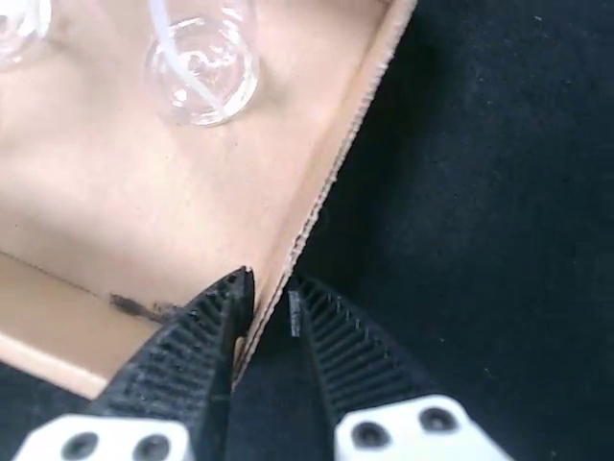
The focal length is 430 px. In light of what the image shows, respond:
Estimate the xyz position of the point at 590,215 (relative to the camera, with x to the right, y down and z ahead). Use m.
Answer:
(0.106, -0.004, 0.161)

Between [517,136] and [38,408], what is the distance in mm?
195

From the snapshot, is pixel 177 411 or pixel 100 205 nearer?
pixel 177 411

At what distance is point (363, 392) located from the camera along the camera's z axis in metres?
0.090

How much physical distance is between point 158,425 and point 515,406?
0.132m

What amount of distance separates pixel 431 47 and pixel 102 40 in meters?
0.120

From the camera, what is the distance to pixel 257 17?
0.161m

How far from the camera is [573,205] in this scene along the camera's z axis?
16.0 centimetres

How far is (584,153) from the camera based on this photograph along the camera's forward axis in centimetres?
16.2

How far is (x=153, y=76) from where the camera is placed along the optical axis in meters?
0.154

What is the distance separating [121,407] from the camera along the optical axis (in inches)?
3.28

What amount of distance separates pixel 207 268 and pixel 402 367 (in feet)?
0.269

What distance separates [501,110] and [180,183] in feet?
0.393

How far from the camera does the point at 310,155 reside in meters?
0.153

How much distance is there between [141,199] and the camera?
0.154 metres

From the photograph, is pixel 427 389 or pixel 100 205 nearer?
pixel 427 389

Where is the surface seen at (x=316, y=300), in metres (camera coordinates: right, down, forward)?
(0.004, 0.020, 0.119)

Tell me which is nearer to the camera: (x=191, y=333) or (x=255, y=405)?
(x=191, y=333)

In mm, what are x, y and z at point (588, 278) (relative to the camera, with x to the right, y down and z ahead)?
(105, 19, 160)

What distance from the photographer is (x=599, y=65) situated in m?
0.164

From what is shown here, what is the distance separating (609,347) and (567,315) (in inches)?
0.78
